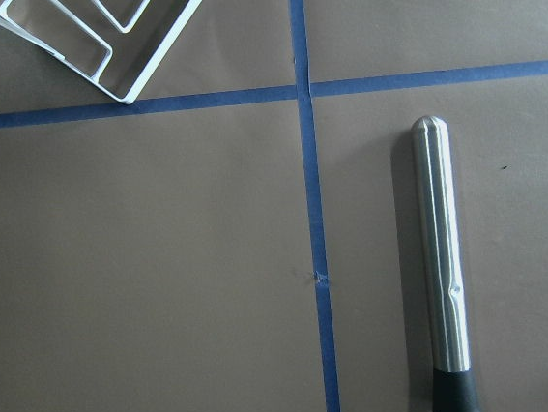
pixel column 187, row 288 observed depth:
0.32 meters
pixel column 188, row 135–pixel column 546, row 121 distance:
0.25 meters
measured depth of pixel column 235, row 288:
0.32 meters
depth to pixel column 466, row 367:
0.30 meters
pixel column 188, row 135 observed depth:
0.32 meters
camera-to-pixel column 453, row 141 distance:
0.32 meters
pixel column 246, row 367 distance from lens:
0.33 meters
distance from camera to pixel column 546, row 121:
0.31 meters
